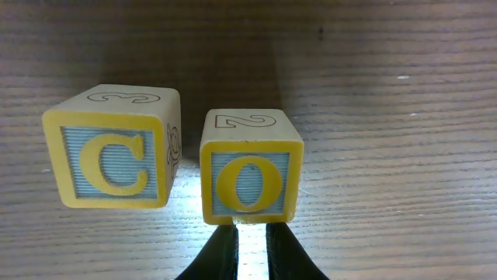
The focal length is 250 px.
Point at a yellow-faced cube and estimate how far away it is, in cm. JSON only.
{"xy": [252, 143], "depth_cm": 7.1}
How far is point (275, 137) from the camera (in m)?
0.073
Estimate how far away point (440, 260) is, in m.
0.146
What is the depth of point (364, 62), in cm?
9.5
